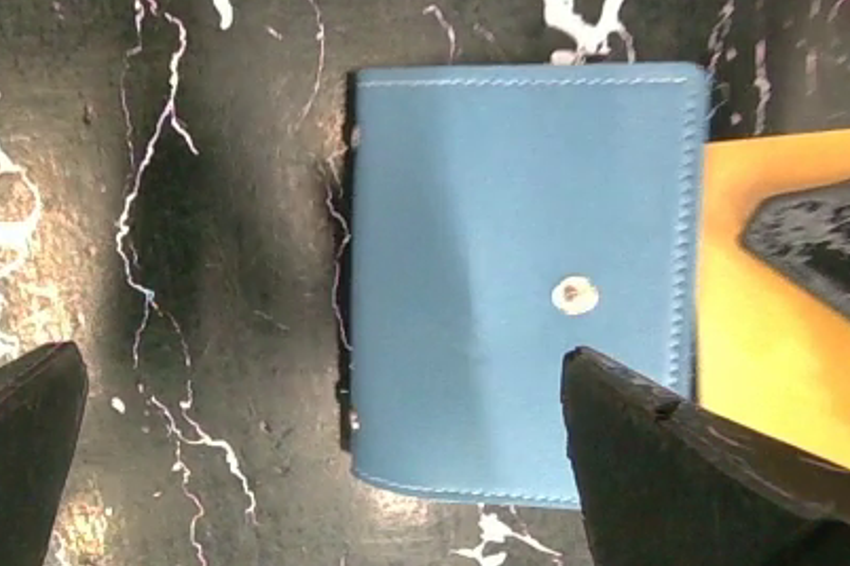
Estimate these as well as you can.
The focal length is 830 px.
> Is the tan-gold credit card to your left, gripper-wise? Write 1 for yes and 0 for no.
0
> Robot, how far forward along the gripper's pointing direction is the tan-gold credit card from your fingertips, in centimetres?
~1.2 centimeters
